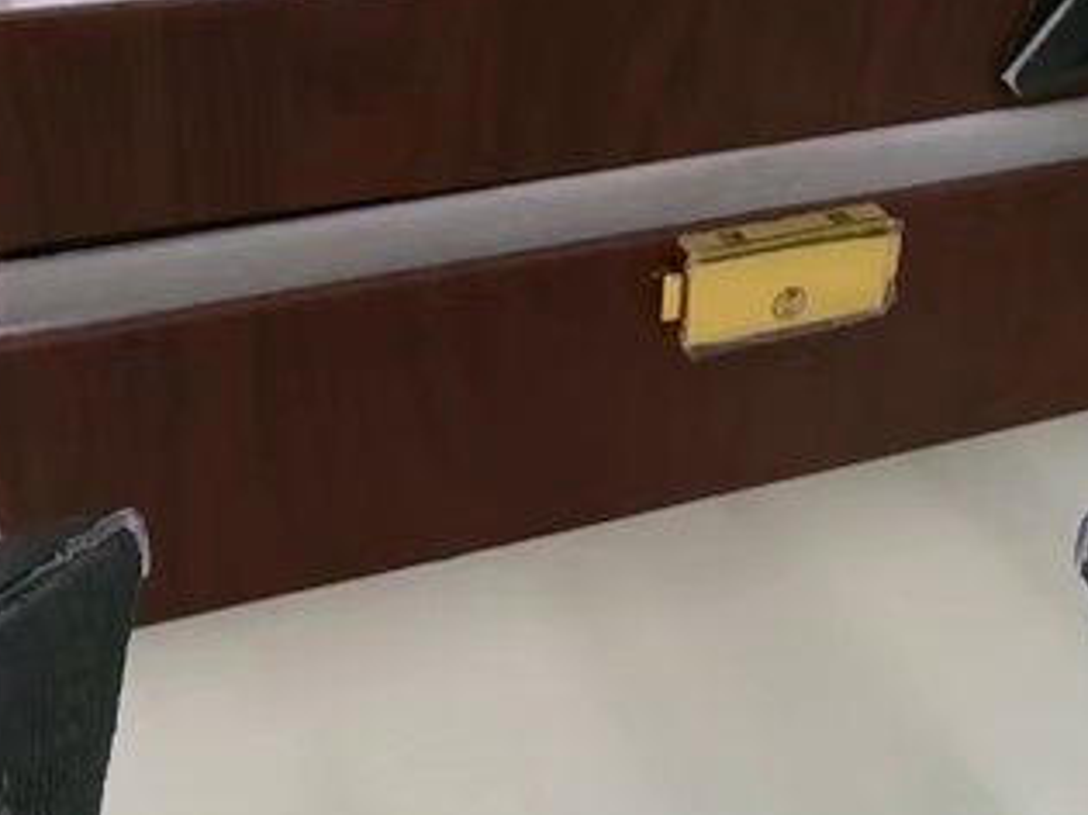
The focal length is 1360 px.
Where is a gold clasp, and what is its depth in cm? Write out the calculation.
Pixel: (778, 277)
Edges: (661, 301), (899, 257)
Size in pixels = √((899 - 661)² + (301 - 257)²) = 242 px
True size ≈ 3.7 cm
Distance from the camera = focal length × true size / size in pixels = 1360 × 3.7 / 242 = 20.8 cm
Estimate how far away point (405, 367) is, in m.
0.187
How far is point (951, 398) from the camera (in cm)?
22.9
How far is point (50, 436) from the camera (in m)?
0.174
